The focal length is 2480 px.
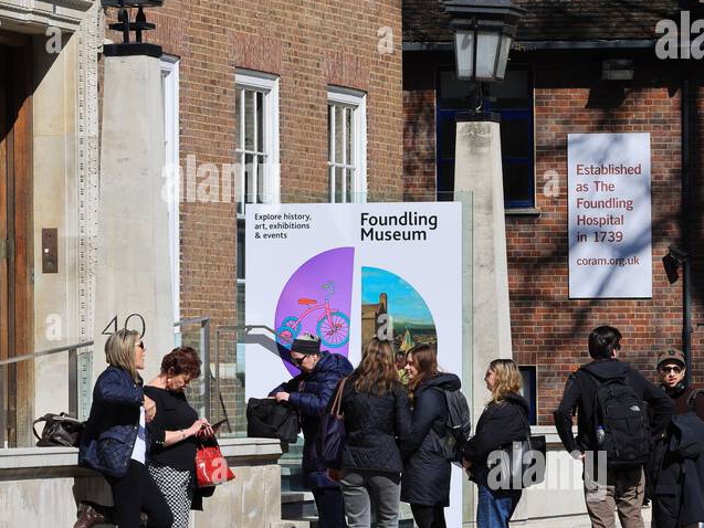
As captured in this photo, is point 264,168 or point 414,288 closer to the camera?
point 414,288

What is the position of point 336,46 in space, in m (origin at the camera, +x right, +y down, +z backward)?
(-0.15, -2.14, -24.47)

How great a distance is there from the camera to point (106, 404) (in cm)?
1512

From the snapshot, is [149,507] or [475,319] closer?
[149,507]

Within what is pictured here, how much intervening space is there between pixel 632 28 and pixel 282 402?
16300mm

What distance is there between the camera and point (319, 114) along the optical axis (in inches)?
950

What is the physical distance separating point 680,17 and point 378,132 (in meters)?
9.55

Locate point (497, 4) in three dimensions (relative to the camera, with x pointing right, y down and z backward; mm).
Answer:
(1181, -2101, -20209)

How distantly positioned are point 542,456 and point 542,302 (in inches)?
645

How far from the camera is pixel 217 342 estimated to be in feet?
64.6

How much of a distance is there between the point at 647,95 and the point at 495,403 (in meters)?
17.7

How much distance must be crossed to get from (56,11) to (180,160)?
2495 millimetres

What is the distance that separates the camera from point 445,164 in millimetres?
34353

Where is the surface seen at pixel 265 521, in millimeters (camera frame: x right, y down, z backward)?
(-637, 1907, -18373)

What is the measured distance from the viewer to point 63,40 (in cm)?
1964

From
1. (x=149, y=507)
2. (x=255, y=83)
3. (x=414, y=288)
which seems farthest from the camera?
(x=255, y=83)

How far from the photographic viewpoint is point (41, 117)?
19651 millimetres

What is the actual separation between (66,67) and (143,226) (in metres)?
3.78

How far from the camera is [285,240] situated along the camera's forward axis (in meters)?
19.7

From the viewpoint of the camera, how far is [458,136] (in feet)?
65.9

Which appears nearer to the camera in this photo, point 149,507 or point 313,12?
point 149,507

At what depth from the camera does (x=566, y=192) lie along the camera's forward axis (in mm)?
34507

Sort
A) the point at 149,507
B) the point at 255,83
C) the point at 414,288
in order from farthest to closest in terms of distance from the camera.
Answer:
the point at 255,83 > the point at 414,288 > the point at 149,507
